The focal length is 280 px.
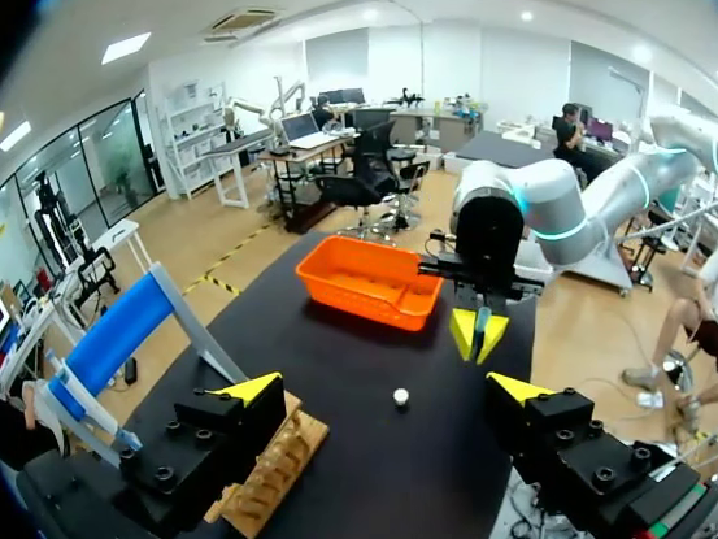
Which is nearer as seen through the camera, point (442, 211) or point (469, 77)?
point (442, 211)

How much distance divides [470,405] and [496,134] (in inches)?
100.93

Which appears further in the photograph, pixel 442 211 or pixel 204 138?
pixel 204 138

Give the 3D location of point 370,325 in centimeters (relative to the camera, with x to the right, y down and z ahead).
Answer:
(2.3, 11.5, 56.1)

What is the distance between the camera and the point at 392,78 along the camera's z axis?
4287 millimetres

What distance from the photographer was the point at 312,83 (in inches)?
199.69

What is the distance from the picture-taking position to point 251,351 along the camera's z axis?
53.0 cm

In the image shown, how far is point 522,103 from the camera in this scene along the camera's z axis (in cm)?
338.4

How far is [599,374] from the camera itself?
1026 millimetres

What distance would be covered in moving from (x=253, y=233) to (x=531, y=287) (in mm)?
2606

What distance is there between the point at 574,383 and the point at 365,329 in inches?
51.52

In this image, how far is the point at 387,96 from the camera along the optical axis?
14.961 ft

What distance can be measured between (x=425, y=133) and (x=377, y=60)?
2.27m

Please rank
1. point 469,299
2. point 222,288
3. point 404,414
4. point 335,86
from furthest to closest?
point 335,86
point 222,288
point 404,414
point 469,299

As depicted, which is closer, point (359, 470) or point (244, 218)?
point (359, 470)

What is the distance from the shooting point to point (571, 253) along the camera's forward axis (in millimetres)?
315

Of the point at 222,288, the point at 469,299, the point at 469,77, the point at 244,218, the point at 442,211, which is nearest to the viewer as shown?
the point at 469,299

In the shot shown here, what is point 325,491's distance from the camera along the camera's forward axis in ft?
1.01

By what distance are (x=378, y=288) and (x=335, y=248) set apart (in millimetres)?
145

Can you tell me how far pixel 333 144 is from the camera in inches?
81.24

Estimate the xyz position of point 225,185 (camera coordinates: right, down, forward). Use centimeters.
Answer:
(-213.5, -133.3, 387.1)

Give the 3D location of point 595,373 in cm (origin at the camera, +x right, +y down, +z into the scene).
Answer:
(131.1, 58.2, 104.0)

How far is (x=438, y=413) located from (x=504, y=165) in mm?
1482
